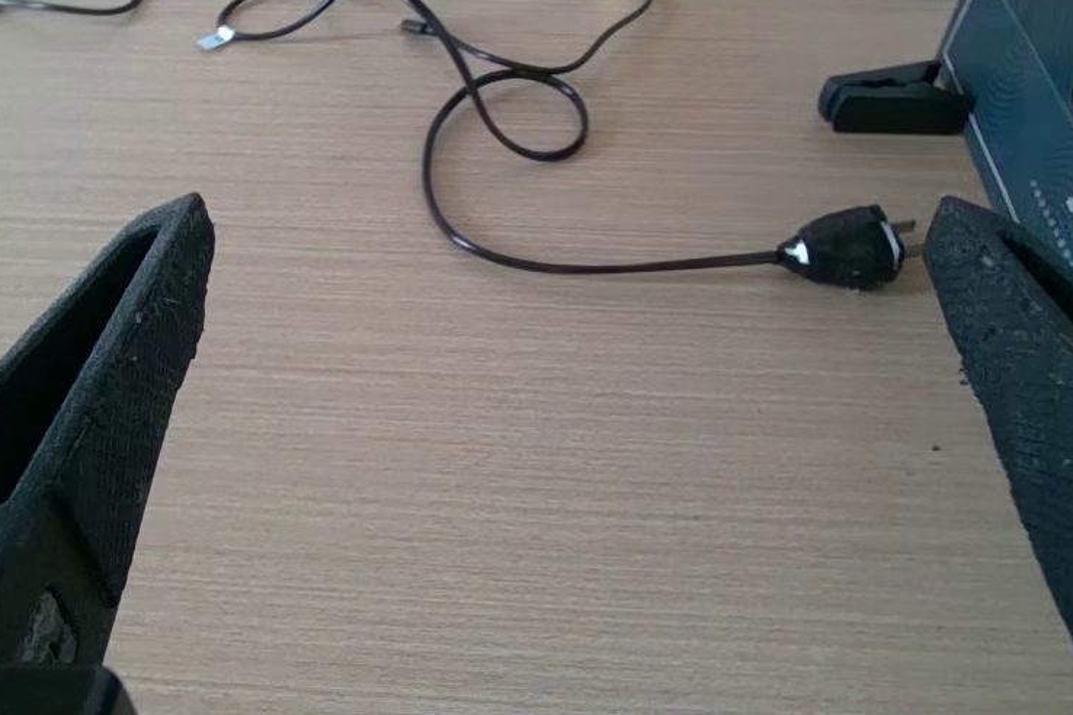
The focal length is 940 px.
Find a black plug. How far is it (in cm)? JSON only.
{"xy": [845, 249], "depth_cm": 34.4}
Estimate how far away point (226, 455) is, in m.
0.309
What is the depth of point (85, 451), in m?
0.081
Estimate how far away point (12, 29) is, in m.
0.484
